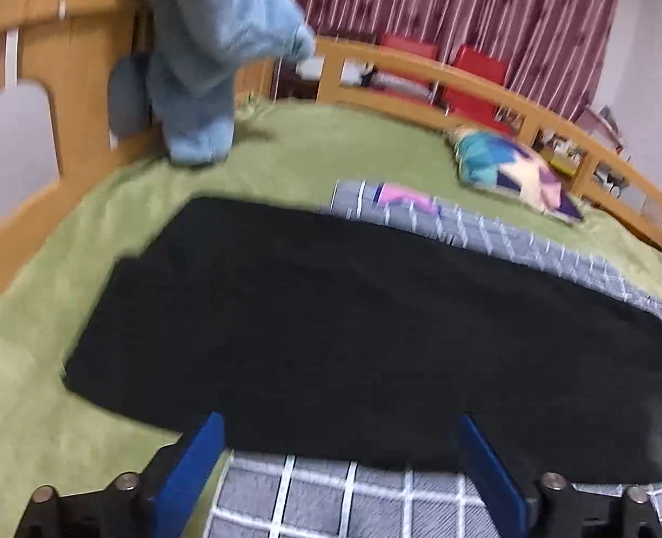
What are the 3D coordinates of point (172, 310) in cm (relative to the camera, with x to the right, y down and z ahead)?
(-13.0, 3.0, 25.0)

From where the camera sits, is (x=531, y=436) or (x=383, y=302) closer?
(x=531, y=436)

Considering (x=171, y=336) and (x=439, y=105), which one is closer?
(x=171, y=336)

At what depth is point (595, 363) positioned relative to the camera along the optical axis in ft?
0.958

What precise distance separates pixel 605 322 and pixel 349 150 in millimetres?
606

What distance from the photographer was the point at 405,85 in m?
1.611

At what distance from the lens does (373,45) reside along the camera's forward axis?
5.817ft

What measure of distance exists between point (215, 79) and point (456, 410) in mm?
597

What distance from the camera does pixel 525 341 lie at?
12.47 inches

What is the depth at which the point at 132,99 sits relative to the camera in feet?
1.505

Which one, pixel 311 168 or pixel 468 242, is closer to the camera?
pixel 468 242

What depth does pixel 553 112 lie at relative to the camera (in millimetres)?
1855

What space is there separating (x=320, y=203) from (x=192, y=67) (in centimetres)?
32.9

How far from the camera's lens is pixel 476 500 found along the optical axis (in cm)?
18.4

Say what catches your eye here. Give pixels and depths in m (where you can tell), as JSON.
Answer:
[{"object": "green bedspread", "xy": [49, 408]}, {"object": "blue plush toy", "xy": [206, 56], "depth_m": 0.436}, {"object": "patterned cushion", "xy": [515, 169], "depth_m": 0.686}, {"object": "wooden rail", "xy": [589, 154], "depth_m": 0.845}]

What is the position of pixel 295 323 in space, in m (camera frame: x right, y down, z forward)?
(-0.029, 0.045, 0.273)

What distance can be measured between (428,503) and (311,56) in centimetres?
68.3

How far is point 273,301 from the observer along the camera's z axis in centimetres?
28.9
